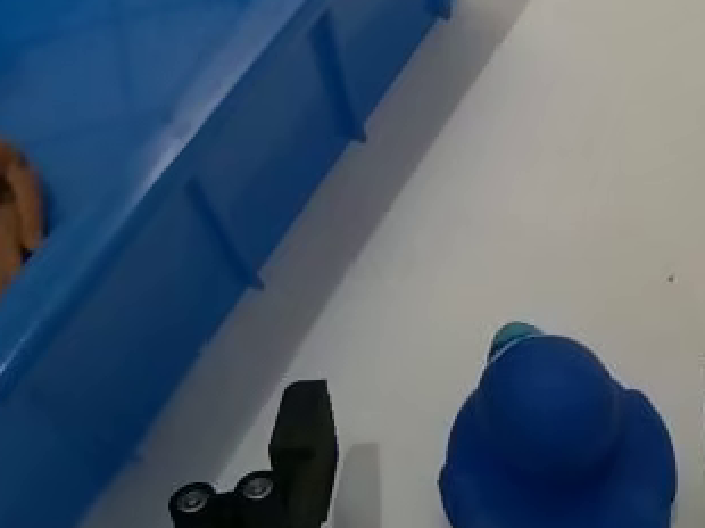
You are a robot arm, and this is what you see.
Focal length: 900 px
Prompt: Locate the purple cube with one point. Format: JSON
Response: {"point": null}

Prompt: Please report the distance between the lens and the surface at (321, 388). Answer in centimeters. Format: JSON
Response: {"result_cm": 17.2}

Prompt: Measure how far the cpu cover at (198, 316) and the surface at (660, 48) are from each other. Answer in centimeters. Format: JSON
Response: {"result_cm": null}

